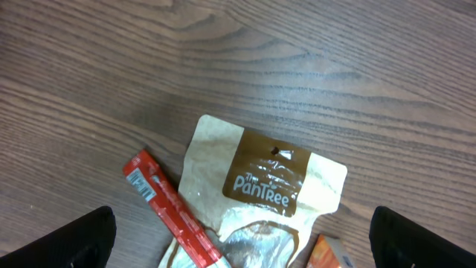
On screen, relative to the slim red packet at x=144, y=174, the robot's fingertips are lower.
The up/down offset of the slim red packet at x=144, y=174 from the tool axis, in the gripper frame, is 2.5 inches down.
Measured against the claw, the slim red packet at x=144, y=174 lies left.
